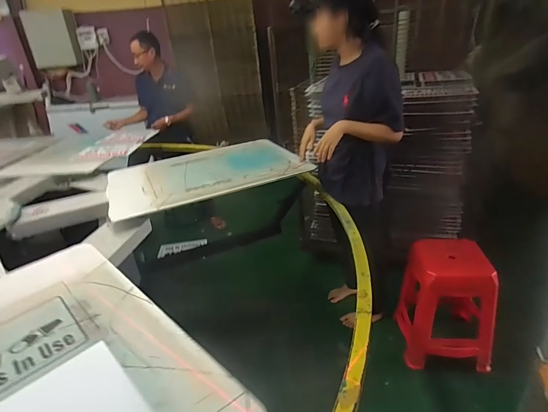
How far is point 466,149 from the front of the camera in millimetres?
1692

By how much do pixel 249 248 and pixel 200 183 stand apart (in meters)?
1.37

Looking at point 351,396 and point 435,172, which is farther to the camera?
point 435,172

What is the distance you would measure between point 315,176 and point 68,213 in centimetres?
112.0

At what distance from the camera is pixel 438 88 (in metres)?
1.68

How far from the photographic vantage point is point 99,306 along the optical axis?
811 mm

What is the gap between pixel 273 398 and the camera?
2570 mm

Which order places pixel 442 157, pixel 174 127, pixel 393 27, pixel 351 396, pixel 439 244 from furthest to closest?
pixel 174 127 → pixel 393 27 → pixel 442 157 → pixel 439 244 → pixel 351 396

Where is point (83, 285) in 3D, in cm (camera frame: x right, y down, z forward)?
(-49.3, 20.6, 88.8)

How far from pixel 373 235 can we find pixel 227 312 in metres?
1.58

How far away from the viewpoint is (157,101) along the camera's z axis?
263.5 centimetres

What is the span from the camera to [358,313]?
3.011ft

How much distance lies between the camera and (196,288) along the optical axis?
2.65 metres

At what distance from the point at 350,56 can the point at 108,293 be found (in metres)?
1.12

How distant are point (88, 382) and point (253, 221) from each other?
2.30 m

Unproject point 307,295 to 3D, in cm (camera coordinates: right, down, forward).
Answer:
(27.2, 72.9, 279.0)

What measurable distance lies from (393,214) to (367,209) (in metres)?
0.62

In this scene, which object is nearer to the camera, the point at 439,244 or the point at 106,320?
the point at 106,320

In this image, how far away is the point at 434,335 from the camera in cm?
144.4

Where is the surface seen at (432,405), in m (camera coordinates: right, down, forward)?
(0.623, 0.780, 1.346)

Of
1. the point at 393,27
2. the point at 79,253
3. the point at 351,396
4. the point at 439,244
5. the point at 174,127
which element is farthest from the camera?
the point at 174,127

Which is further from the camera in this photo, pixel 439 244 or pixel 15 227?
pixel 439 244

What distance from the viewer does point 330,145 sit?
4.248 ft
